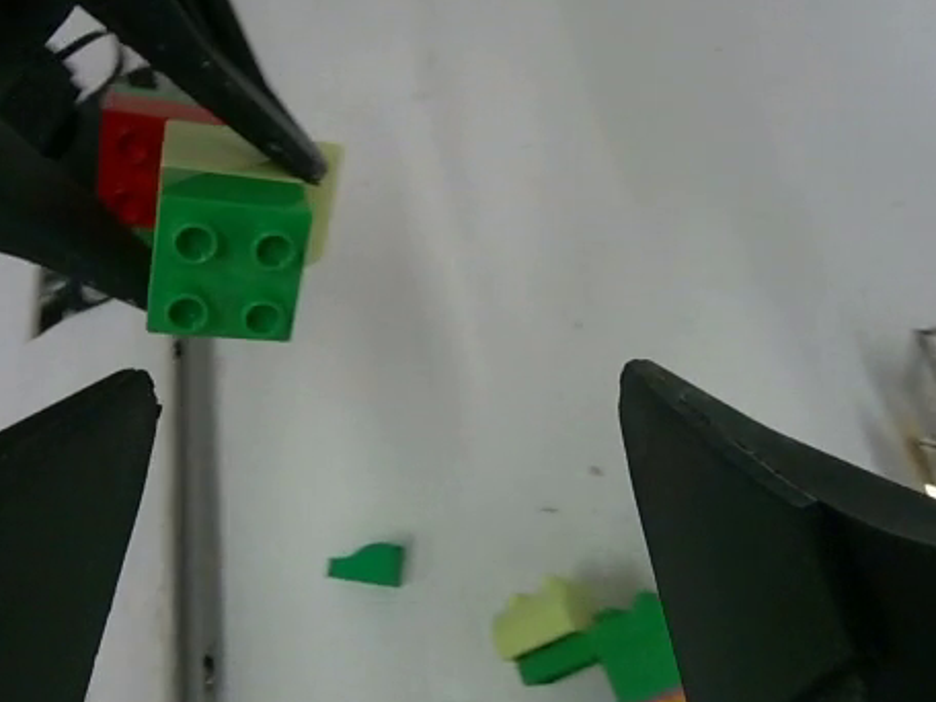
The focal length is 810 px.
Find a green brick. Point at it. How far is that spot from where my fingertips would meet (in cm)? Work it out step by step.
Where the fingertips would meet: pixel (386, 383), depth ≈ 14.9 cm
Green brick: pixel (230, 232), depth ≈ 16.8 cm
Forward = object depth - fingertip depth = 16.8 - 14.9 = 1.9 cm
Right of the fingertips ≈ -3.3 cm
Down from the fingertips ≈ -2.9 cm
Distance = √(forward² + right² + down²) = √(1.9² + (-3.3)² + (-2.9)²) = 4.8 cm
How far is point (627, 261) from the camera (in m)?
0.393
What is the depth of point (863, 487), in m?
0.086
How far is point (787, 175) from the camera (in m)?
0.374
